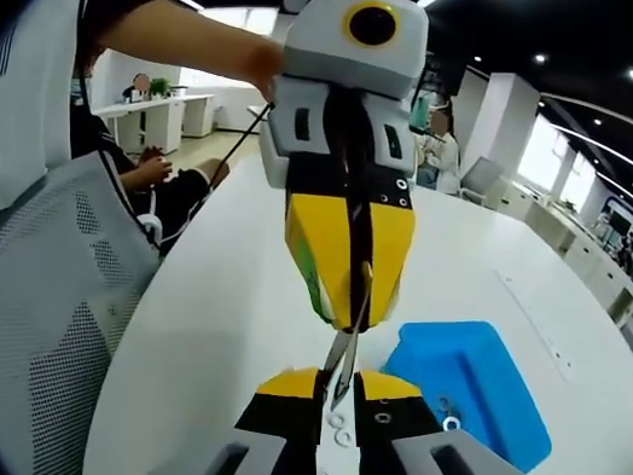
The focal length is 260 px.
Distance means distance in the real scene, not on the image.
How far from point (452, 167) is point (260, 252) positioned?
2.202 m

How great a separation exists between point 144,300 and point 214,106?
4.640m

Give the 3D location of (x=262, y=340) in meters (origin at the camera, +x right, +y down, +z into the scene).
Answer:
(-0.052, 0.094, 0.221)

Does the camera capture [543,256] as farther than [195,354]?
Yes

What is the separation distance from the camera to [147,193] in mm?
677

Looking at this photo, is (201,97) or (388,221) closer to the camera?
(388,221)

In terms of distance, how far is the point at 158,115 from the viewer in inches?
101.21

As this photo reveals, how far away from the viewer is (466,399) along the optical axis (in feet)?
0.608

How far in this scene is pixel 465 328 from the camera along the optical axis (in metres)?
0.216

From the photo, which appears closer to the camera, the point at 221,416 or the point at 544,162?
the point at 221,416

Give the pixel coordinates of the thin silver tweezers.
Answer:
(347, 372)

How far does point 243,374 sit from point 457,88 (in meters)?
1.976

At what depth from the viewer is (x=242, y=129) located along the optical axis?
414.5 centimetres

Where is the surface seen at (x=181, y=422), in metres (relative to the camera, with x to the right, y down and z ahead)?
(-0.107, 0.135, 0.135)

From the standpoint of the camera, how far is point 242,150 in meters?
3.215

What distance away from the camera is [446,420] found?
0.162 metres

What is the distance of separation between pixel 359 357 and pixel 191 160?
3.148m

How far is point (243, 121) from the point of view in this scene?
13.355 feet
